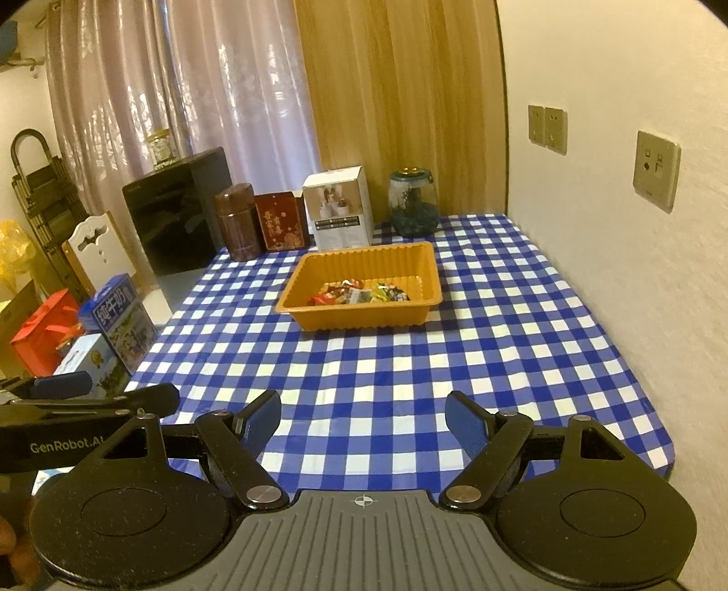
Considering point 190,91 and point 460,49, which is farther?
point 190,91

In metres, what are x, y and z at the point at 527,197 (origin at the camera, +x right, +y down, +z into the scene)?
(0.417, -0.299, 0.762)

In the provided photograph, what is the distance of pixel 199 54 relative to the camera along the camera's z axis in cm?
124.4

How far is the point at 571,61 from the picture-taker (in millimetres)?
393

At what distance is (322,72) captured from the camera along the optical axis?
69.9 cm

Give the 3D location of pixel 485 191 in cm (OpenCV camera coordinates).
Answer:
(34.8, -35.3, 88.8)

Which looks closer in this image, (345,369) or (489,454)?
(489,454)

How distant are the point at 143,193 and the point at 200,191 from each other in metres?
0.231

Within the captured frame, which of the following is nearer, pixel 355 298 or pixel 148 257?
pixel 355 298

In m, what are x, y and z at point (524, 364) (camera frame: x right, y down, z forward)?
(0.240, 0.076, 0.466)

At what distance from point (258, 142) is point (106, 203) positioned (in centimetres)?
116.9

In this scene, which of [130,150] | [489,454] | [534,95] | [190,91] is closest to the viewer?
[489,454]

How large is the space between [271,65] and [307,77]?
0.946 metres

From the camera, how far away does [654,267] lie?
0.340 m

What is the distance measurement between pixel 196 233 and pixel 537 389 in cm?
109.9

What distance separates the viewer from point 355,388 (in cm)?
48.4

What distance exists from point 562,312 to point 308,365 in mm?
457

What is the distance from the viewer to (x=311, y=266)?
0.720m

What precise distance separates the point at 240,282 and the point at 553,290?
704mm

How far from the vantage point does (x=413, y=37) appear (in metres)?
0.636

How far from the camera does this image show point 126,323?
967 millimetres

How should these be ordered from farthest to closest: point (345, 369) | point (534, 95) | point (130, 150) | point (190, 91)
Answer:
point (130, 150)
point (190, 91)
point (534, 95)
point (345, 369)

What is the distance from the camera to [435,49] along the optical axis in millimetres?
655
